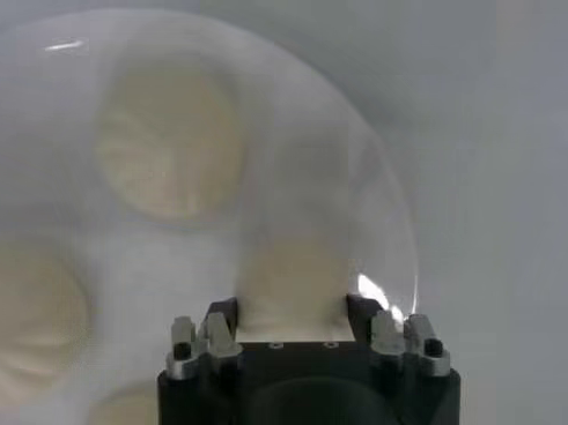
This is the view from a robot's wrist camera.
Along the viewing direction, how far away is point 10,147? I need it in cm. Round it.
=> 19 cm.
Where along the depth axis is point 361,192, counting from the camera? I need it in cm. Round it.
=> 24 cm.
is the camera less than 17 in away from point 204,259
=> Yes.
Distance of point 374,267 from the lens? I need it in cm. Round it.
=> 25 cm.
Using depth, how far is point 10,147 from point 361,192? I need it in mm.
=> 197 mm.
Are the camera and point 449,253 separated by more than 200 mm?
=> Yes.
